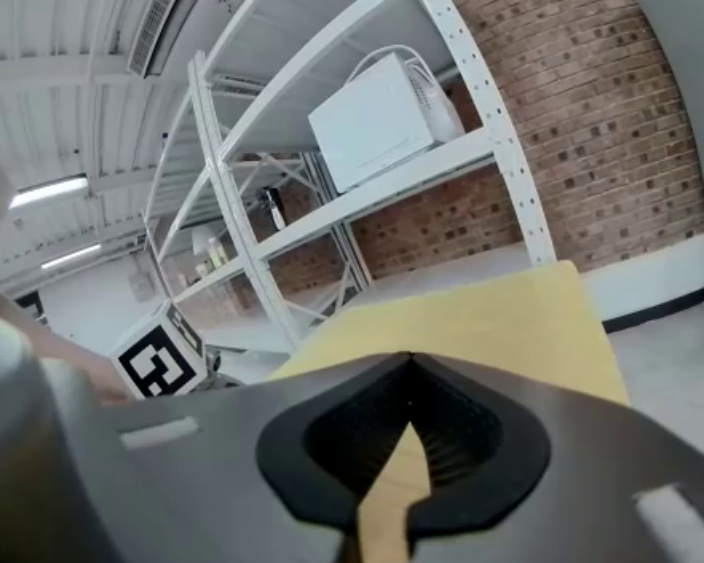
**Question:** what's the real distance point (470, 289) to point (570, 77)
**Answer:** Roughly 0.993 metres.

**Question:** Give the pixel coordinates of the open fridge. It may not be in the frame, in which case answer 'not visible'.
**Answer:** not visible

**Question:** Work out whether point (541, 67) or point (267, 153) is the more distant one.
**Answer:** Point (267, 153).

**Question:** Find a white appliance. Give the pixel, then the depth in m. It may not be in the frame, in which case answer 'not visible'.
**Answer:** (379, 120), 0.459 metres

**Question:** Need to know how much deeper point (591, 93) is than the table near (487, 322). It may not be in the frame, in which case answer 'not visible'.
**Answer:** Roughly 0.104 metres farther from the camera.

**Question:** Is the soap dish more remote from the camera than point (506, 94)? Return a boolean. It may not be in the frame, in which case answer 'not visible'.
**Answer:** not visible

